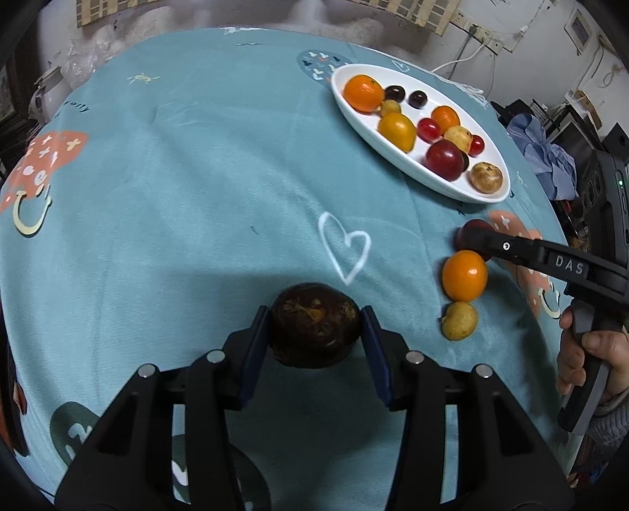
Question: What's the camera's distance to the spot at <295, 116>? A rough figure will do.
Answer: 21 cm

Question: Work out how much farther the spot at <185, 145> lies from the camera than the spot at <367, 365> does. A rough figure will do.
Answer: 4 cm

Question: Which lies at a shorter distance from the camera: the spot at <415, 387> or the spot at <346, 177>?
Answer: the spot at <415, 387>

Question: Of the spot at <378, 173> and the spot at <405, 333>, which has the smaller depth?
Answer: the spot at <405, 333>

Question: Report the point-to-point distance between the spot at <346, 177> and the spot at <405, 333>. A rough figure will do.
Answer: 13 cm

